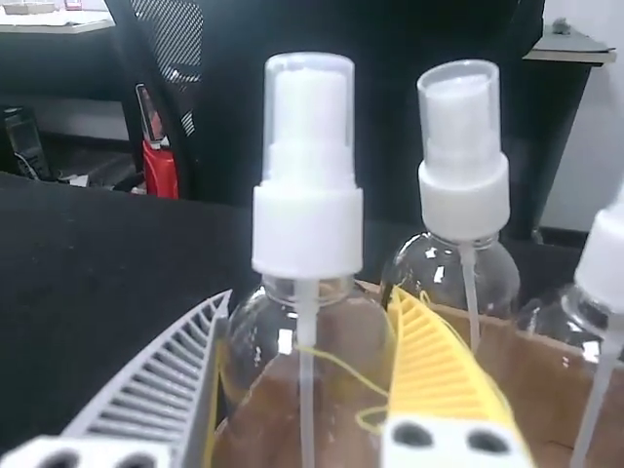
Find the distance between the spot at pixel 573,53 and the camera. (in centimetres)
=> 111.8
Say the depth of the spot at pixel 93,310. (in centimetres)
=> 25.9
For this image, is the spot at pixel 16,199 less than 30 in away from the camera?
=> Yes
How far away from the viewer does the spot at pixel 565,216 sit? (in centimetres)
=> 152.5
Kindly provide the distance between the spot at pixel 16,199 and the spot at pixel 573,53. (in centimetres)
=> 126.1
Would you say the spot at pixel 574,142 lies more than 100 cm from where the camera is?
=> Yes
